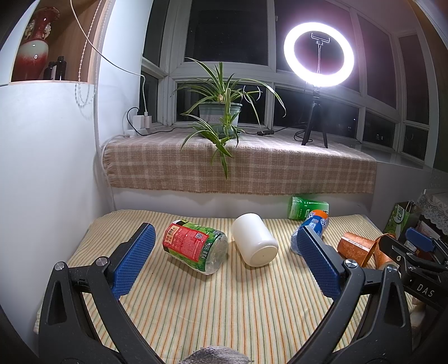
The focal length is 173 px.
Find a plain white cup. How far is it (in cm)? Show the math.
Location: (254, 238)
Opposite edges: (238, 250), (268, 229)
Size in the image = √((268 − 238)² + (250 − 229)²) = 37 px
True size ≈ 6.8 cm
Depth = focal length × true size / size in the image = 173 × 6.8 / 37 = 31.8 cm
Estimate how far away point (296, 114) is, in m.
1.126
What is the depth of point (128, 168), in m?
0.440
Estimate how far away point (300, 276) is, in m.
0.269
